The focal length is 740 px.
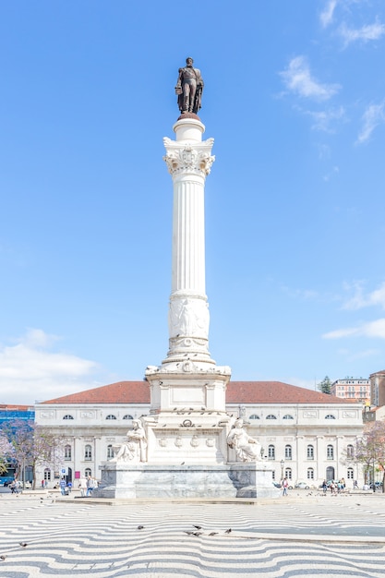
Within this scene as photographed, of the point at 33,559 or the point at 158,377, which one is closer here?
the point at 33,559

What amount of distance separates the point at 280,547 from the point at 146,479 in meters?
15.4

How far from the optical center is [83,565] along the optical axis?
10.5m

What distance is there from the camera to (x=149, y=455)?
92.8 ft

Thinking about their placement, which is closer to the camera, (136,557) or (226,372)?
(136,557)

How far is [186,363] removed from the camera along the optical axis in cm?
3020

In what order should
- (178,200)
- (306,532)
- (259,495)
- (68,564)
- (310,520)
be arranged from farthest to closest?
(178,200) > (259,495) > (310,520) > (306,532) > (68,564)

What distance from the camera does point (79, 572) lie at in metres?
9.86

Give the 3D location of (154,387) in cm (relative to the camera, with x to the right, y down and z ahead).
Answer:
(-155, 402, 3038)

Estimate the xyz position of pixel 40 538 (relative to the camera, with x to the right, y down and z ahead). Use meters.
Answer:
(-2.93, 4.80, 14.27)

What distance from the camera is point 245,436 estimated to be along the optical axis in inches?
1099

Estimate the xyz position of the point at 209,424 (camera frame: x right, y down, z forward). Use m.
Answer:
(0.65, 5.26, 28.89)

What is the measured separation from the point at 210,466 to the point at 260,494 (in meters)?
2.14

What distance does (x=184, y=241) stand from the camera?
3244cm

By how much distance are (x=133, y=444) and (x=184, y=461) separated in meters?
2.05

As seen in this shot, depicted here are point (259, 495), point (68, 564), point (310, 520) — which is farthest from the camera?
point (259, 495)

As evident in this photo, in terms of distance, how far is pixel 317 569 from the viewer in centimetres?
995

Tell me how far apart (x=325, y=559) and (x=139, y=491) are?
16664 mm

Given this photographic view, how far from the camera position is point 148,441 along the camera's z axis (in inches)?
1118

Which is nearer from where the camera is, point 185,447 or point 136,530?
point 136,530

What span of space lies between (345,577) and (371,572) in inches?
25.7

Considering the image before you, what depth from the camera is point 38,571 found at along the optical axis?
9.98m

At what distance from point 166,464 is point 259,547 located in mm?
15838
